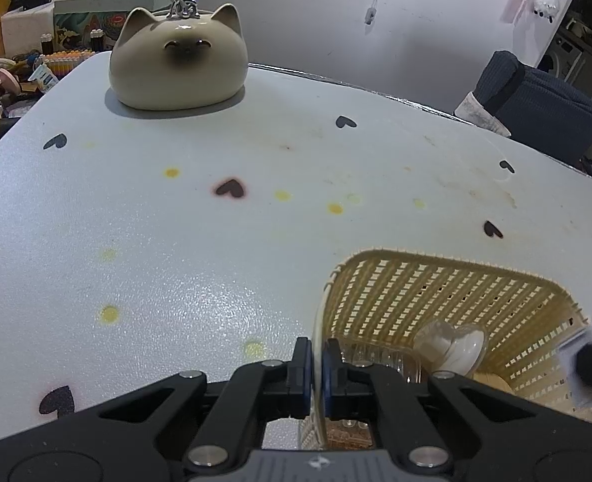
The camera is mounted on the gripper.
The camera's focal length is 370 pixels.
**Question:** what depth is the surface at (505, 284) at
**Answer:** 21.0 centimeters

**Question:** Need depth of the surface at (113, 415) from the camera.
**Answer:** 7.1 centimeters

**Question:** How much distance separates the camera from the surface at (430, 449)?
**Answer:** 5.7 centimeters

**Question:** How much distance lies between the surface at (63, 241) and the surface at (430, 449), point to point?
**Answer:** 31.3 centimeters

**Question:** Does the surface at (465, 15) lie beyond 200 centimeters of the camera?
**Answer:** No

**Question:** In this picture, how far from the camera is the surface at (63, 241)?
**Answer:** 27.3 centimeters

